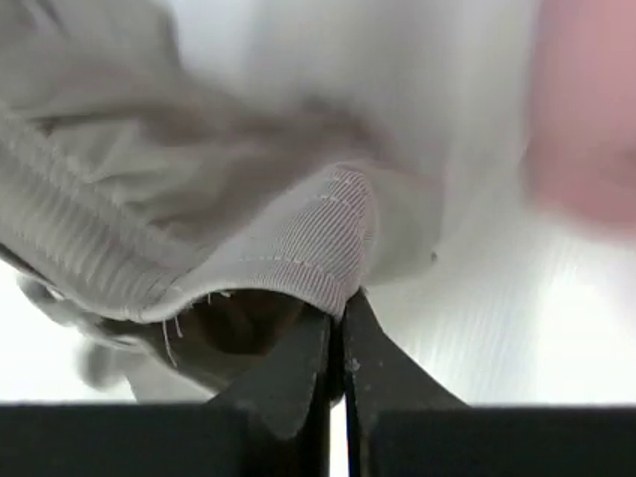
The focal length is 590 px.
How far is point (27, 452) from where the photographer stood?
0.033 meters

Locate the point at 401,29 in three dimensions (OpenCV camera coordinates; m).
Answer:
(0.051, -0.128, 0.352)

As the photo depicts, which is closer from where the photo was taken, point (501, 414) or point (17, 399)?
point (501, 414)

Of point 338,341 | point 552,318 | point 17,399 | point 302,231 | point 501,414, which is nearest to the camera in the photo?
point 501,414

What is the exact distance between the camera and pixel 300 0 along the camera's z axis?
369 mm

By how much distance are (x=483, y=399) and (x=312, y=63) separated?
237mm

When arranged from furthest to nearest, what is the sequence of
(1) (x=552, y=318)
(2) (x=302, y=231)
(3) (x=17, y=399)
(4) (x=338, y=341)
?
(3) (x=17, y=399)
(1) (x=552, y=318)
(2) (x=302, y=231)
(4) (x=338, y=341)

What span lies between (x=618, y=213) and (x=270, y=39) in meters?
0.250

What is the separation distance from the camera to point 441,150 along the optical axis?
1.156ft

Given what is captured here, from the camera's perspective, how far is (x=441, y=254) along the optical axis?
36.0 centimetres

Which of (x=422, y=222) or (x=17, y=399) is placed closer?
(x=422, y=222)

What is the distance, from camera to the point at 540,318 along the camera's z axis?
346mm

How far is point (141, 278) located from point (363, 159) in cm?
19.2

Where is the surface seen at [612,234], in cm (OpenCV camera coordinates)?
(11.1, -0.1, 21.6)

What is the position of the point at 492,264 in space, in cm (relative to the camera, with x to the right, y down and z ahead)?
(10.6, 1.6, 35.1)

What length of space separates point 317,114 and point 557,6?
0.640 ft

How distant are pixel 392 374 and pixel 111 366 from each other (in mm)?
399

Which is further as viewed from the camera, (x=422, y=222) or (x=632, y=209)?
(x=422, y=222)

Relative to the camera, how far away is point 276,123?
0.376m

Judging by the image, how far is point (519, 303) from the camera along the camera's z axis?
349mm

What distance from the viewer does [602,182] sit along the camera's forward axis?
8.04 inches

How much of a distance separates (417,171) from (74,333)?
0.286 meters

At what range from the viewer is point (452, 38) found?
13.50 inches
